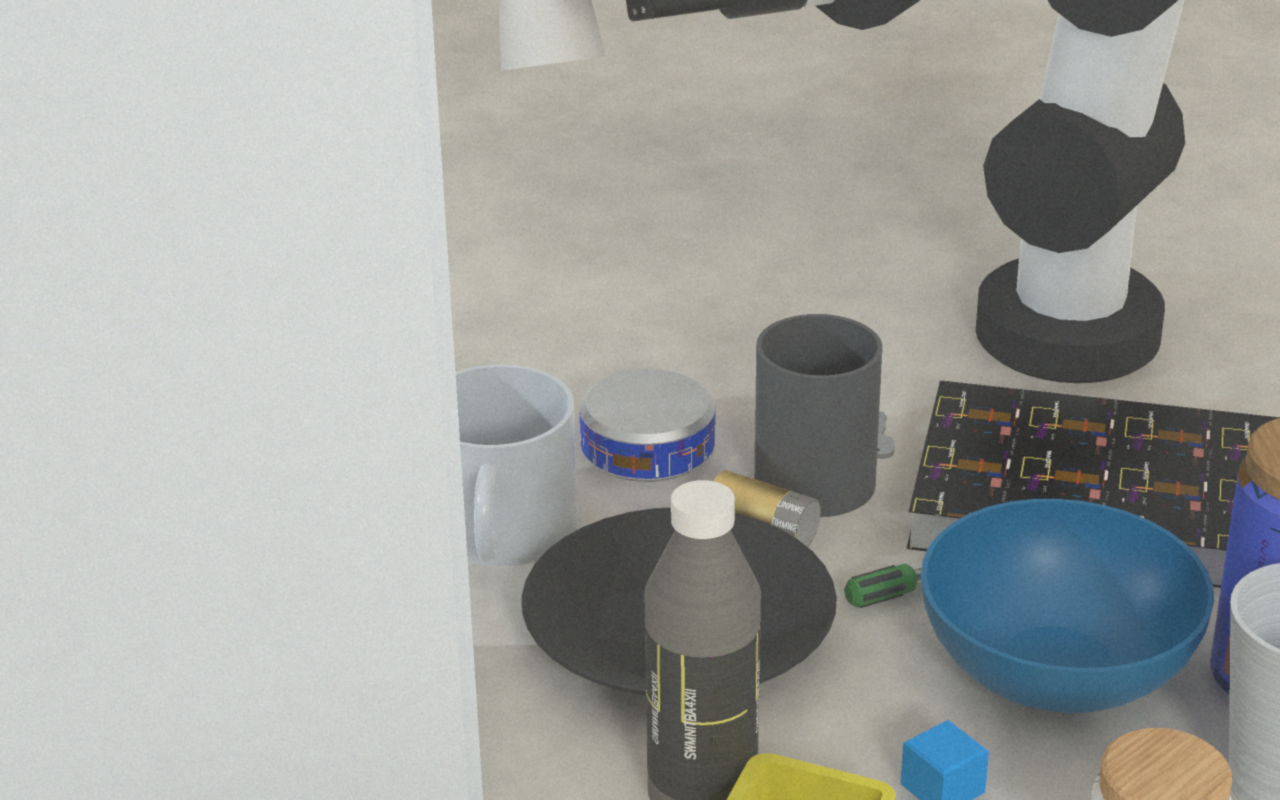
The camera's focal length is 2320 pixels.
Q1. Depth estimate for the mug at [817, 412], please. (in inches) Digits only.
A1. 53.6

Q2. Is the bottle at [701, 652] or is the surface at [573, 52] the farther one from the camera?
A2. surface at [573, 52]

Q3. the surface at [350, 43] vs the block at [944, 764], which is further away
A3. block at [944, 764]

Q4. Find the distance between the bowl at [1065, 602] and the camera. (in inches) Digits only.
A4. 51.6

Q5. Of the two, the surface at [950, 788] and the surface at [421, 349], which is closest to the camera?
A5. surface at [421, 349]

Q6. What depth would a depth sensor at the camera report for the surface at [975, 198], in inches? Digits only.
A6. 69.1

Q7. Which is nearer to us in this shot, the surface at [533, 595] or the surface at [178, 737]?
A7. surface at [178, 737]

